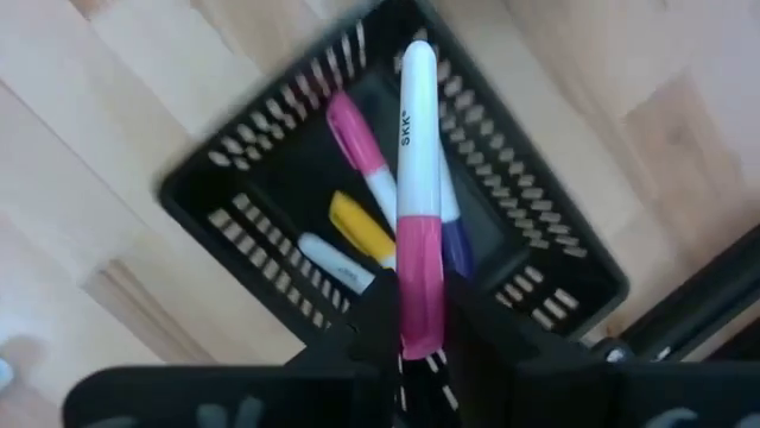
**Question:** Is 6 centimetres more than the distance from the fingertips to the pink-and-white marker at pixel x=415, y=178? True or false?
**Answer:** true

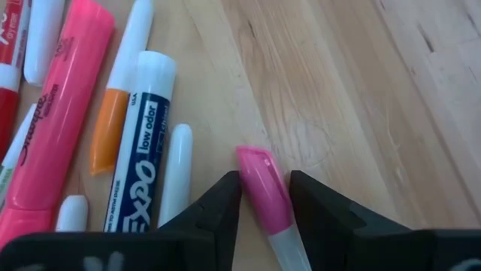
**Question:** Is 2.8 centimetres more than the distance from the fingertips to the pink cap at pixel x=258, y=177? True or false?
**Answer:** true

